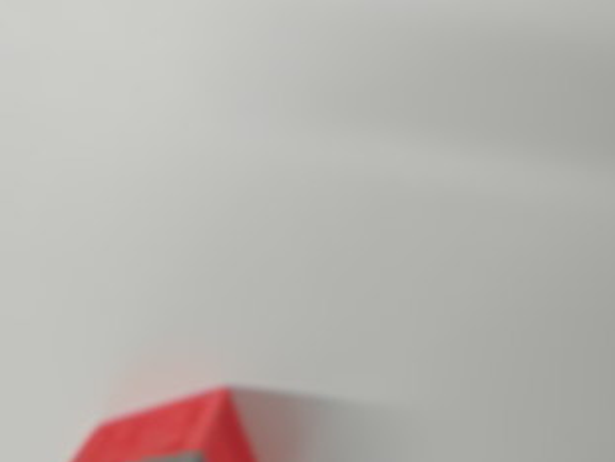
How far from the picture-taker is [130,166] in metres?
0.38

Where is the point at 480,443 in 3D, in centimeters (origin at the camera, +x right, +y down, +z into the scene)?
(6.8, 8.4, 39.1)

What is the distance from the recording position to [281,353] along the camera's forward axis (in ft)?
1.28

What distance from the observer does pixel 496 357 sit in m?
0.38

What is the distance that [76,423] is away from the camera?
0.41 metres

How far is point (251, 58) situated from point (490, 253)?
11.2 cm

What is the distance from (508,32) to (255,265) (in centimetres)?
12.6

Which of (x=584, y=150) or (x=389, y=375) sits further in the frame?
(x=389, y=375)

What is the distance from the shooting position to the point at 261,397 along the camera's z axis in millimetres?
396

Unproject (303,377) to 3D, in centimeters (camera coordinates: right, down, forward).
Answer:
(-0.2, 5.7, 39.3)

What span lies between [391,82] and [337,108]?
0.070 ft

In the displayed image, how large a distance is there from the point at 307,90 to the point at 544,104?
3.35 inches

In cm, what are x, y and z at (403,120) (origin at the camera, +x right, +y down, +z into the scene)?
(3.4, -4.0, 36.4)

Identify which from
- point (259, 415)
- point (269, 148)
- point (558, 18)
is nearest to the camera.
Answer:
point (558, 18)

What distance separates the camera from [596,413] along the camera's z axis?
0.38 m

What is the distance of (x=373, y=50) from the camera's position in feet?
1.18

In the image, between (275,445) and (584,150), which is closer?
(584,150)

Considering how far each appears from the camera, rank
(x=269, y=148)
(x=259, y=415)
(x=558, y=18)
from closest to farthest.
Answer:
(x=558, y=18) → (x=269, y=148) → (x=259, y=415)

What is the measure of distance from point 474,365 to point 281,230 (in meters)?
0.09

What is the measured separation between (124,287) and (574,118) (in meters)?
0.18

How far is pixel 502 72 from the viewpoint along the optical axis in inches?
14.02

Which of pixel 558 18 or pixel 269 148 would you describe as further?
pixel 269 148

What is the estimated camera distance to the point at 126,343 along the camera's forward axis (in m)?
0.40
